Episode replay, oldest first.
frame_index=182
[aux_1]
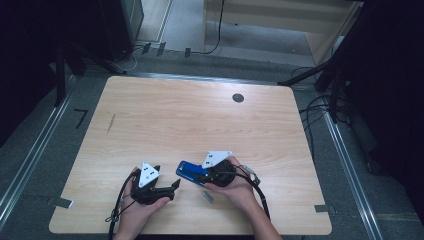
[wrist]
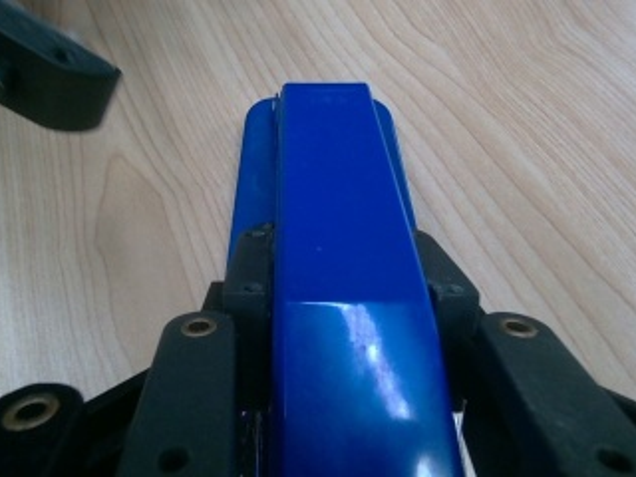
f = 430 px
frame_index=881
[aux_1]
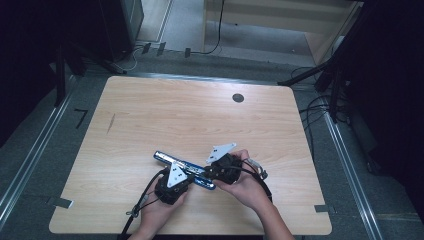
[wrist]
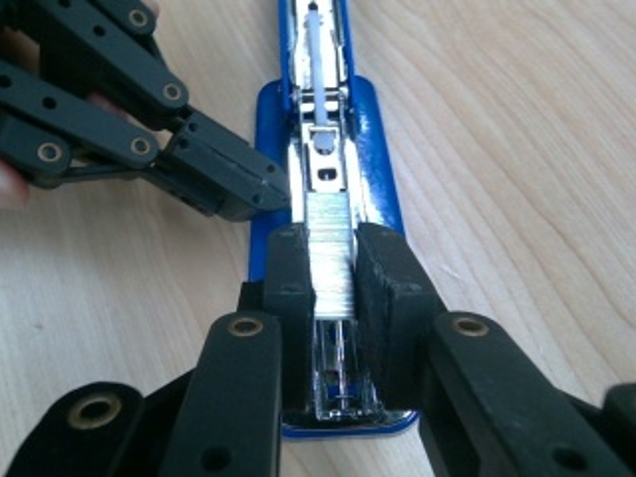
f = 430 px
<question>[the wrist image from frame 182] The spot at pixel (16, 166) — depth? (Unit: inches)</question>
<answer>5.4 inches</answer>
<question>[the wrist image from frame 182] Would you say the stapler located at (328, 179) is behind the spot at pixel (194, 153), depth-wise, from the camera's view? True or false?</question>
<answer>False</answer>
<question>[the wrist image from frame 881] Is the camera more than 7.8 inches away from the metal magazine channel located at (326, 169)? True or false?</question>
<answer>False</answer>
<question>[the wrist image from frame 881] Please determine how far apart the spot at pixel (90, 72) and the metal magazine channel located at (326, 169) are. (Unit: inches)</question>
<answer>2.9 inches</answer>
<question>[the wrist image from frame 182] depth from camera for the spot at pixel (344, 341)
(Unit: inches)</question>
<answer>2.5 inches</answer>
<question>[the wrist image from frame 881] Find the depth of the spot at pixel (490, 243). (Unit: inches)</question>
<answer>6.4 inches</answer>
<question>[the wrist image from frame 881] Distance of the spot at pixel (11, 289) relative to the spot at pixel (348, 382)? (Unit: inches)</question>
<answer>5.2 inches</answer>
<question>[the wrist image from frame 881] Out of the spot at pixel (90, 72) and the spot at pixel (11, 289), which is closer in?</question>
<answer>The spot at pixel (90, 72)</answer>
